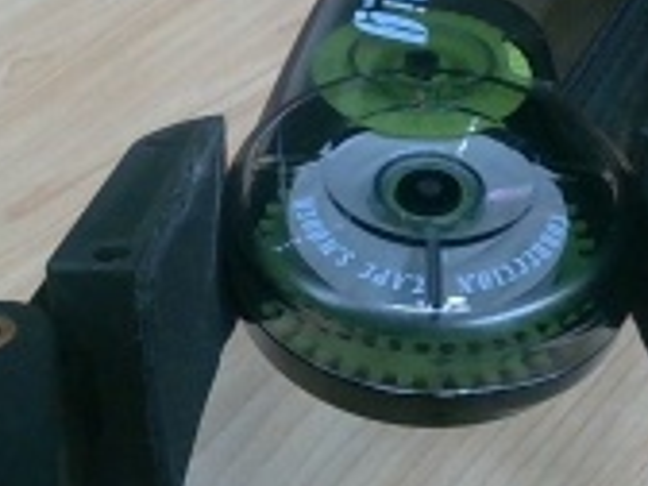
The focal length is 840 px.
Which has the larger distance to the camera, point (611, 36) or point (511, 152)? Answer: point (611, 36)
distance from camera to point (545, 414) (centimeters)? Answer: 22.2 cm
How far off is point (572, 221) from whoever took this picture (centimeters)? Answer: 9.5 cm
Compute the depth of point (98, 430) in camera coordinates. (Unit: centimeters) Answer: 7.9 cm
